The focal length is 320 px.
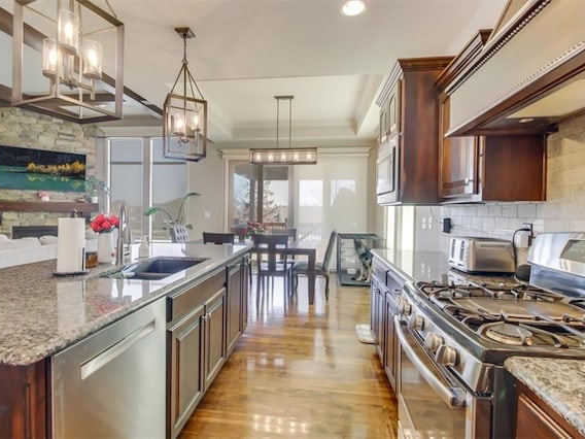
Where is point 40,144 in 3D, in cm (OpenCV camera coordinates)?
(-490, -146, 613)

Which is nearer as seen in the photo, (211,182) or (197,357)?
(197,357)

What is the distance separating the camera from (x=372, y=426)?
76.8 inches

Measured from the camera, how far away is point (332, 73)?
3.26m

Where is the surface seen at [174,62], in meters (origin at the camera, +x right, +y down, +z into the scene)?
(-1.13, -1.50, 3.03)

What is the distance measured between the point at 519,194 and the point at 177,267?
2.26 m

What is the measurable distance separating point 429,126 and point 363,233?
421 cm

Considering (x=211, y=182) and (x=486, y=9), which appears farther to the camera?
(x=211, y=182)

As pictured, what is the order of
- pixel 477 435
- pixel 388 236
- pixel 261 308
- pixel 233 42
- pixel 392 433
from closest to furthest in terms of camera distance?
1. pixel 477 435
2. pixel 392 433
3. pixel 233 42
4. pixel 261 308
5. pixel 388 236

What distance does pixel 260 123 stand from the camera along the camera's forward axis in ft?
20.7

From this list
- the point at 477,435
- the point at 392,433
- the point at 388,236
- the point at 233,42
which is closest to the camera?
the point at 477,435

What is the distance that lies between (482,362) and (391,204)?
6.71 feet

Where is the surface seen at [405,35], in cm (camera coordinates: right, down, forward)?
(89, -145, 253)

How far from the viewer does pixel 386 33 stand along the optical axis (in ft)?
8.20

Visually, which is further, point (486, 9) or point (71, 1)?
point (486, 9)

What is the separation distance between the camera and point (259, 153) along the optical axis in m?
4.63

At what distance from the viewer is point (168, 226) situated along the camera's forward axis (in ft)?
16.5

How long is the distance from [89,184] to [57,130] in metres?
1.20

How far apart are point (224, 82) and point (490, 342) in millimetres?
4359

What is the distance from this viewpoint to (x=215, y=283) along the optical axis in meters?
2.20

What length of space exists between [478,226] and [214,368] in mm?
2160

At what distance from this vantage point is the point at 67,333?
91 cm

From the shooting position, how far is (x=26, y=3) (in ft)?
4.92
